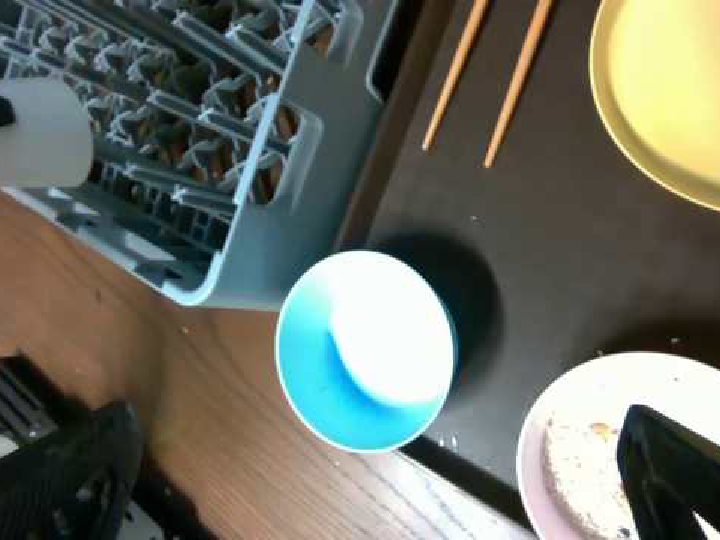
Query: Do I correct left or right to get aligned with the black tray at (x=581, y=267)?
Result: Right.
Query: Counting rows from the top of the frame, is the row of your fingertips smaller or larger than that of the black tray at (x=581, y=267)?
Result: Larger.
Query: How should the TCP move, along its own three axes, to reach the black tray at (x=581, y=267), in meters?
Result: Right: 0.119 m, then down: 0.045 m, then forward: 0.184 m.
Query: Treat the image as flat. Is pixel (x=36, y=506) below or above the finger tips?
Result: Below.
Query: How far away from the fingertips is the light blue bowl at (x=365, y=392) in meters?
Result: 0.246 m.
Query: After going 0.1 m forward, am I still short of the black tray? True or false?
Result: True.
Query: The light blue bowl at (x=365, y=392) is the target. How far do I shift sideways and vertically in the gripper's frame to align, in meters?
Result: Left: 0.006 m, then down: 0.146 m.
